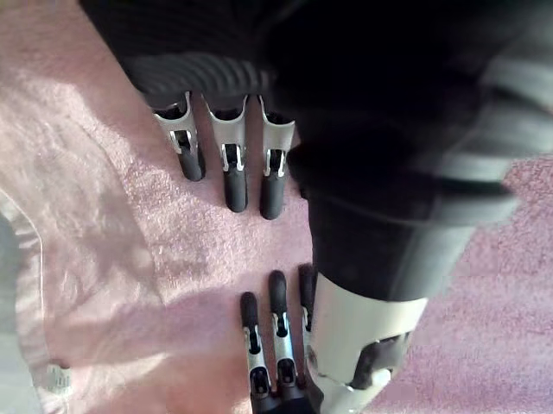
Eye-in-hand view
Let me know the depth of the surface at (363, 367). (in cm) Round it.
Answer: approx. 9 cm
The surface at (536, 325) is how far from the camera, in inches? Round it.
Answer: approx. 7 in
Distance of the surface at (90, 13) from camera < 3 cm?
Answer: no
